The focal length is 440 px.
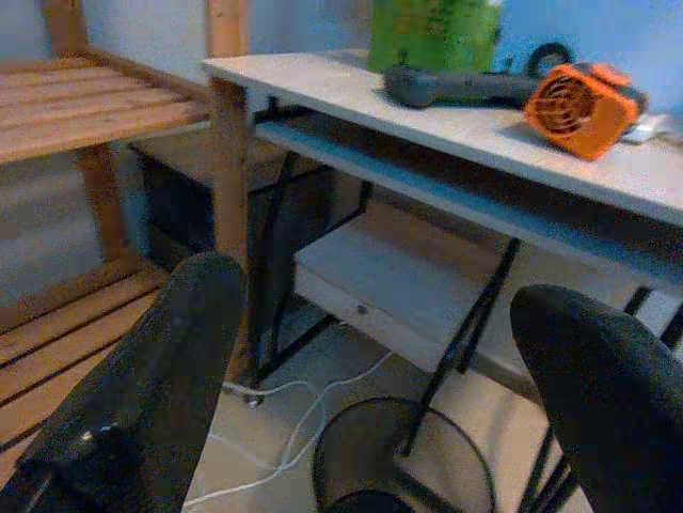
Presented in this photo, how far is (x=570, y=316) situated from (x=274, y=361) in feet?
2.987

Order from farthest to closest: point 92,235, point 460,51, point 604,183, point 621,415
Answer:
point 92,235
point 460,51
point 604,183
point 621,415

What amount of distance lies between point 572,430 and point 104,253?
113.3 cm

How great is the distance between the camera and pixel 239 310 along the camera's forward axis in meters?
0.097

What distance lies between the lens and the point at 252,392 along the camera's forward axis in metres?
0.927

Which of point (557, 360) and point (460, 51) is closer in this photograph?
point (557, 360)

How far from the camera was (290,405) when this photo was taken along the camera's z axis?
94.3 centimetres

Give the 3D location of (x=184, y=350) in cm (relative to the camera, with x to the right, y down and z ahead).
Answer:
(-2.5, 1.5, 6.8)

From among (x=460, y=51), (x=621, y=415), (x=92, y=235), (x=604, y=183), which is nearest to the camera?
(x=621, y=415)

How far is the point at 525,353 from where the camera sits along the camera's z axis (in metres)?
0.099

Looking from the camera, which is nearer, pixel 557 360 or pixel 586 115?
pixel 557 360

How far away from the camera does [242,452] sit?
2.804 feet

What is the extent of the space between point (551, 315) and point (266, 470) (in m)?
0.869

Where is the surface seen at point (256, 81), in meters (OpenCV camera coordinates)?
(-0.114, -0.224, 0.550)

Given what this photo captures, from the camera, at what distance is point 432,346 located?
720 mm

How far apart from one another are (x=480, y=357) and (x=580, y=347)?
1012 millimetres

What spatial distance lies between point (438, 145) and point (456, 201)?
0.062 metres

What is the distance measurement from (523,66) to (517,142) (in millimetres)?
343

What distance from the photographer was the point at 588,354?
76 millimetres

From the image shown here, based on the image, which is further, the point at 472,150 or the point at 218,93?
the point at 218,93

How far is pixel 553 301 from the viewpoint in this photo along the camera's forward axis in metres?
0.089

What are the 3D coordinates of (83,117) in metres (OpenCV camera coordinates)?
(-0.361, -0.193, 0.589)

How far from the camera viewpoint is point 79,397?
2.35 inches
